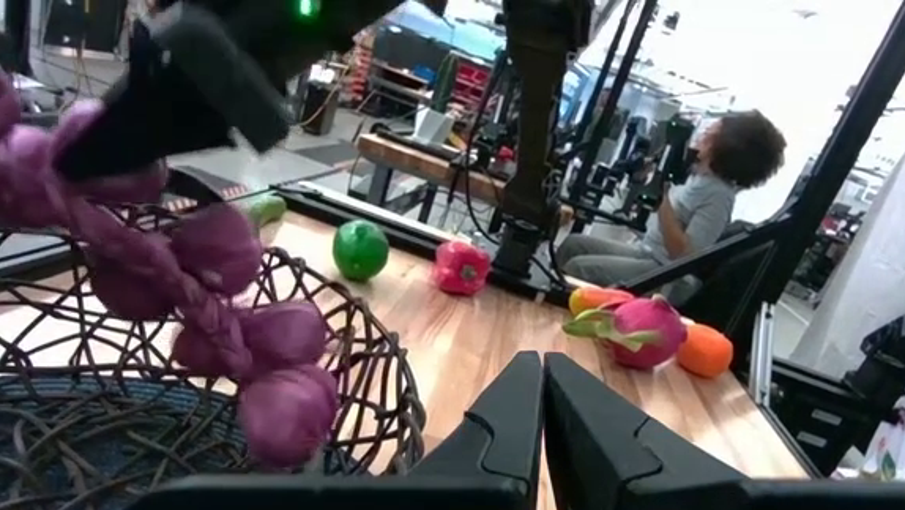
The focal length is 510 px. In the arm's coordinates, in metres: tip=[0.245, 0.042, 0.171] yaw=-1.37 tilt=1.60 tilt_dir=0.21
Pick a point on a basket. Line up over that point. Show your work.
Basket: at (115, 425)
Going straight down, the gripper lands: below the picture
Gap right in the picture: about -0.184 m
Gap up in the picture: about 0.151 m
Picture right, in the arm's axes = (cos(yaw), sin(yaw)) = (cos(-1.37), sin(-1.37)) = (0.199, -0.980)
Picture up, in the arm's axes = (-sin(yaw), cos(yaw)) = (0.980, 0.199)
Move = gap right * picture right + gap up * picture up = -0.184 * (0.199, -0.980) + 0.151 * (0.980, 0.199) = (0.111, 0.210) m
Target = tip + move = (0.245, 0.042) + (0.111, 0.210) = (0.356, 0.252) m
Distance to move = sqrt(0.111^2 + 0.210^2) = 0.238 m
Lined up before the move (within 0.02 m)? 0.238 >= 0.02, so no
